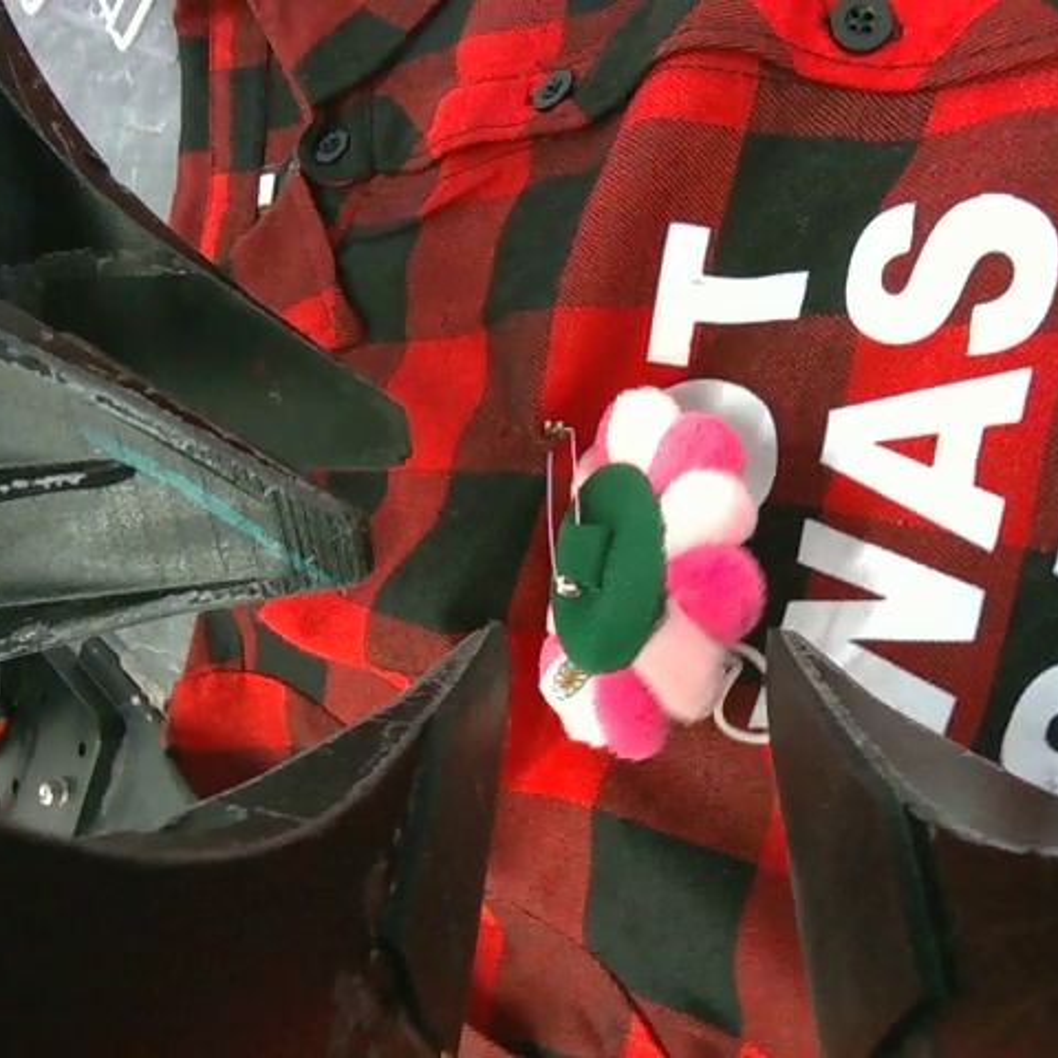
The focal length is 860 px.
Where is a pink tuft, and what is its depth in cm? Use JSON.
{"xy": [713, 583], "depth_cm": 15.3}
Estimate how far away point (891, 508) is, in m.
0.165
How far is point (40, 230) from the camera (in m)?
0.167
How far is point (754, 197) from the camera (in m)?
0.187
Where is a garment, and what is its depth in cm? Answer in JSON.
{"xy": [1017, 258], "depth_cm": 15.7}
